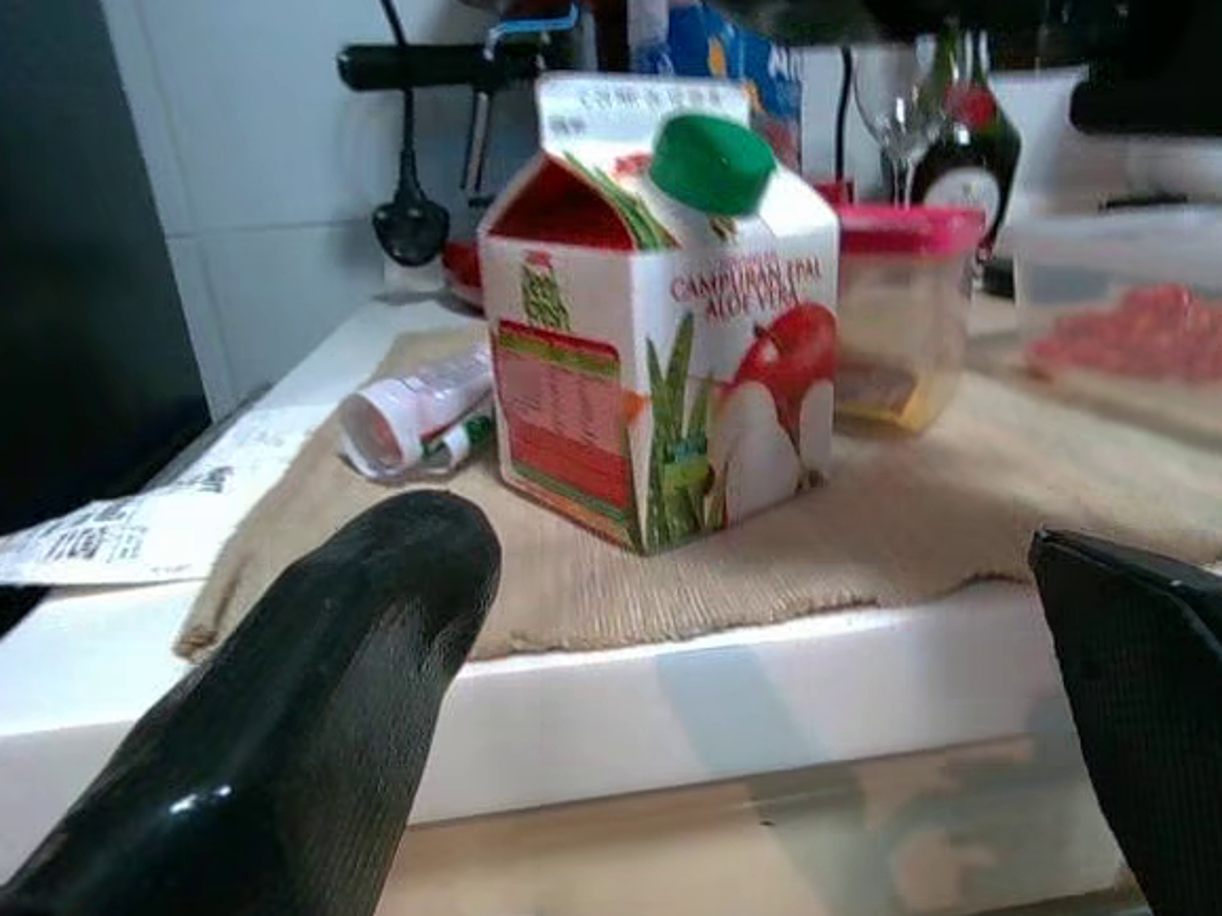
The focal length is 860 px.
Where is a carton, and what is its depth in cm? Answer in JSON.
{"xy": [657, 334], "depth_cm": 18.9}
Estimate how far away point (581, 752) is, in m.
0.174
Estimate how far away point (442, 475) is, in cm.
25.5
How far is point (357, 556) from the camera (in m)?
0.078
